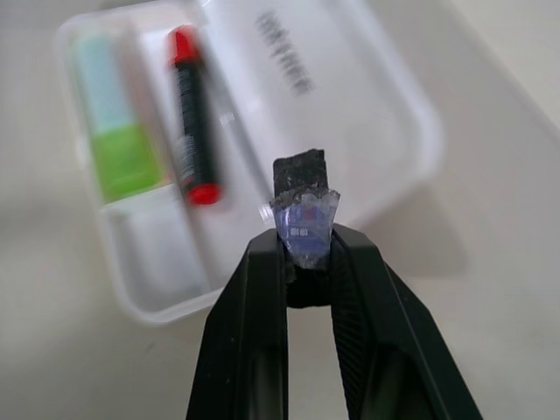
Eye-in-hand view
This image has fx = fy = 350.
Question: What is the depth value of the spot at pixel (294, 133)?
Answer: 175 millimetres.

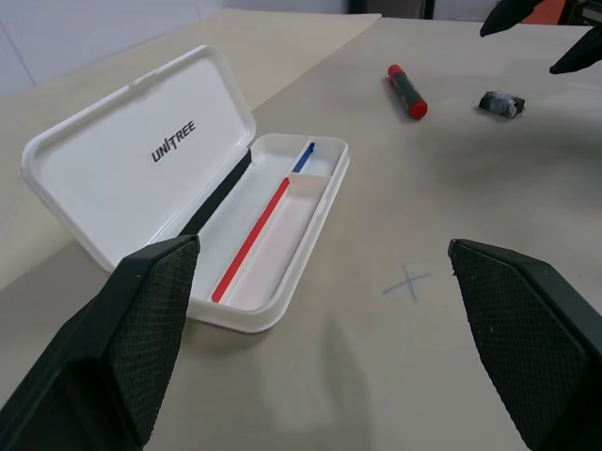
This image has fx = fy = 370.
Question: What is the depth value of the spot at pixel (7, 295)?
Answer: 246 millimetres.

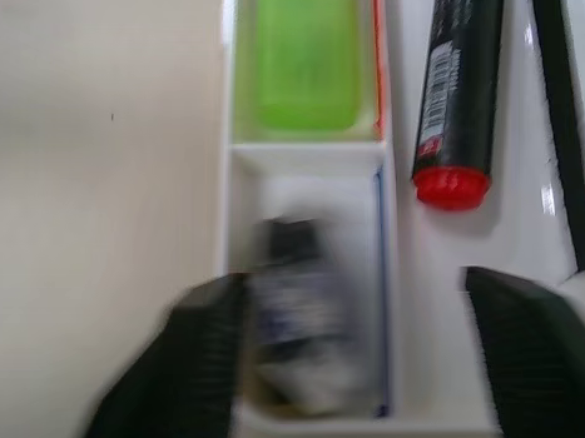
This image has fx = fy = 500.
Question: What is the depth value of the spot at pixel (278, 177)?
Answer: 138 millimetres.

